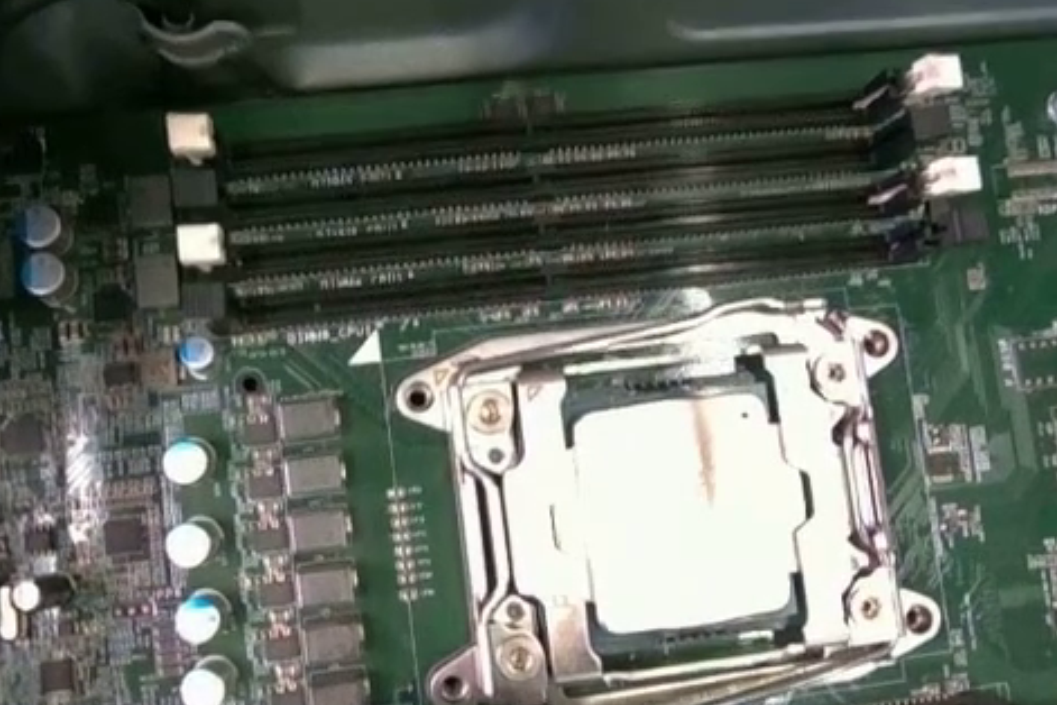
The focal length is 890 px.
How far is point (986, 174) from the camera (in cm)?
18.9
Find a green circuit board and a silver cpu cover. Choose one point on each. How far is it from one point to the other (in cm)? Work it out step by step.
Green circuit board: pixel (1031, 400), depth ≈ 18.4 cm
Silver cpu cover: pixel (676, 537), depth ≈ 16.8 cm
Offset in the image plane ≈ 8.3 cm
Depth offset = 18.4 - 16.8 = 1.6 cm
Straight-line distance = sqrt(offset in the image plane^2 + depth offset^2) = sqrt(8.3^2 + 1.6^2) = 8.5 cm
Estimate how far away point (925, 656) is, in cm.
17.7
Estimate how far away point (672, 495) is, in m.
0.168
